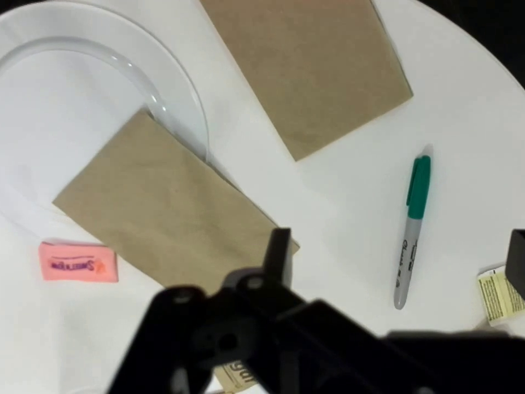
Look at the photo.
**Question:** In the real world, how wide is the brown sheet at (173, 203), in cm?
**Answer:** 13.5 centimeters

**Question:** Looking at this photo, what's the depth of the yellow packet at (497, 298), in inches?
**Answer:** 13.9 inches

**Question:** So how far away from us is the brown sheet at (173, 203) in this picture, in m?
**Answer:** 0.310 meters

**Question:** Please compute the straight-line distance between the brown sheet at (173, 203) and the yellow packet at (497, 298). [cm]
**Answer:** 28.5 centimeters

